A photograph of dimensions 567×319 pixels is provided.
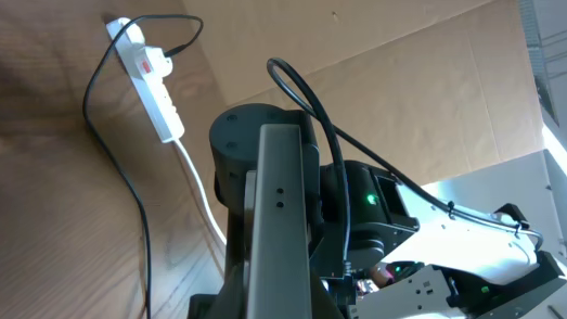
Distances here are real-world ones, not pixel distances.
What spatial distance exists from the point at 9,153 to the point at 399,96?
33.50 inches

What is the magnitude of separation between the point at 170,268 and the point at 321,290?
47.4cm

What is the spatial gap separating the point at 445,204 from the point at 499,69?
74.2cm

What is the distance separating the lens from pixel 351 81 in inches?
37.30

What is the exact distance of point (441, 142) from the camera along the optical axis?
955mm

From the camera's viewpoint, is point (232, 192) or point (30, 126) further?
point (30, 126)

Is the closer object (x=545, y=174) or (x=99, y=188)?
(x=99, y=188)

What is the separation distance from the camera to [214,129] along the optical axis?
229 mm

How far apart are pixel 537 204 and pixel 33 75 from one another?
4.17m

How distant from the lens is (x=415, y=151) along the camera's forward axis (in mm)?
970

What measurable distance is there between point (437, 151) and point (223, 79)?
62.5 centimetres

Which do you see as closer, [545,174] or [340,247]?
[340,247]

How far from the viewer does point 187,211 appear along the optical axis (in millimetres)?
605

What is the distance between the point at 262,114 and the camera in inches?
9.38

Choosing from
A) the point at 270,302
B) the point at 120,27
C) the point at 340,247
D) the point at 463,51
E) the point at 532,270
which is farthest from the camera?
the point at 463,51

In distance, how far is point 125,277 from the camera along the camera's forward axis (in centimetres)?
41.2

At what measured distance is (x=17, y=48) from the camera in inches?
14.75

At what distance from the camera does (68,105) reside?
0.42 metres

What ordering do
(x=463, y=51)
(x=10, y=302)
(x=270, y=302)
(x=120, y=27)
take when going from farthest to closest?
(x=463, y=51) → (x=120, y=27) → (x=10, y=302) → (x=270, y=302)

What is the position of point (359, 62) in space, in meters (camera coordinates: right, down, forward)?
(0.201, -0.257, 0.932)

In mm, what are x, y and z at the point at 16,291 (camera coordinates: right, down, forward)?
(-220, 109, 289)

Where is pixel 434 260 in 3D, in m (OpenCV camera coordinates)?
(0.142, 0.096, 0.331)

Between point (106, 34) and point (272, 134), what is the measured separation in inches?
21.45
